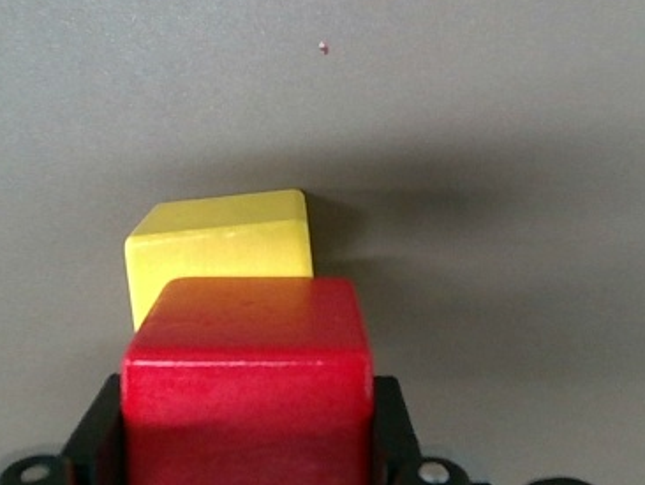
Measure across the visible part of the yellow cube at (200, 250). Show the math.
True size: about 5.0 cm
Edge pixels: (127, 273), (307, 218)
Size in pixels = sqrt((307 - 127)^2 + (273 - 218)^2) = 188 px
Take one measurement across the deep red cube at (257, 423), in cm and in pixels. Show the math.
True size: about 5.0 cm
Edge pixels: (124, 423), (370, 423)
Size in pixels = 370 - 124 = 246 px
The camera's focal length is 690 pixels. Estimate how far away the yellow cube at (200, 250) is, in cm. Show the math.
Depth = focal length * true size / size in pixels = 690 * 5.0 / 188 = 18.4 cm
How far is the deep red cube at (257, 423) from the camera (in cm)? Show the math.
Depth = focal length * true size / size in pixels = 690 * 5.0 / 246 = 14.0 cm
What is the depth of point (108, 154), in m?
0.224
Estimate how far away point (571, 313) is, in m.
0.234
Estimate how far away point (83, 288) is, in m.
0.229
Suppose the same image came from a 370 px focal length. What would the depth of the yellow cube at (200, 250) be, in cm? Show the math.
Depth = focal length * true size / size in pixels = 370 * 5.0 / 188 = 9.8 cm
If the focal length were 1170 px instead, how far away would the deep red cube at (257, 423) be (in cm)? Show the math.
Depth = focal length * true size / size in pixels = 1170 * 5.0 / 246 = 23.8 cm
